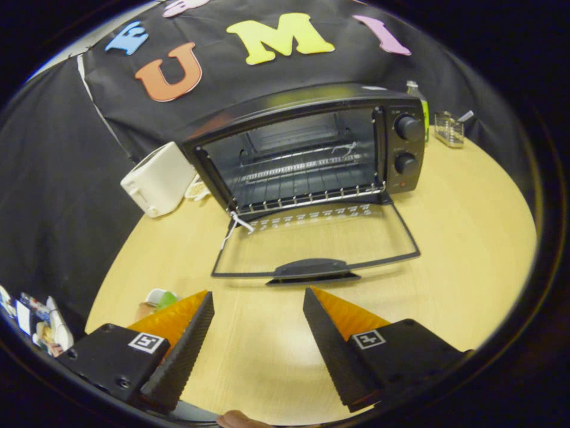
estimated 3D distance, the white toaster at 158,178 to point 205,111 - 41 cm
depth at point 139,223 - 49 cm
Euclidean distance the handle at 312,268 to point 350,283 - 6 cm
the white toaster at 158,178 vs the handle at 312,268 nearer camera - the handle
point 225,310 distance from lens - 23 cm
nearest to cam (point 345,318|point 223,352) - point 345,318
camera depth of point 225,274 - 24 cm
point 205,111 depth (from camera) - 60 cm
